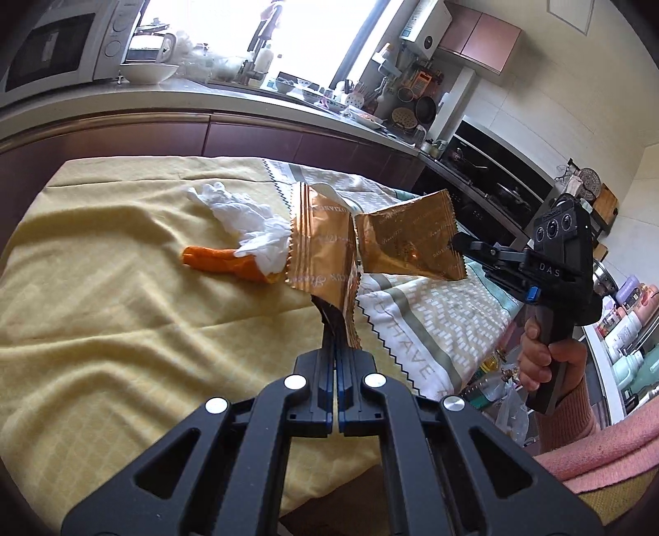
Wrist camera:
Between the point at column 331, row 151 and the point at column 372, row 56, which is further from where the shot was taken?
The point at column 372, row 56
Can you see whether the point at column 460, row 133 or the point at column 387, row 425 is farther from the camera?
The point at column 460, row 133
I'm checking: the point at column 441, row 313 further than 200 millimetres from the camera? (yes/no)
Yes
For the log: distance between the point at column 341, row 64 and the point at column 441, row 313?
1785 millimetres
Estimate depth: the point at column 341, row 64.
1346 millimetres
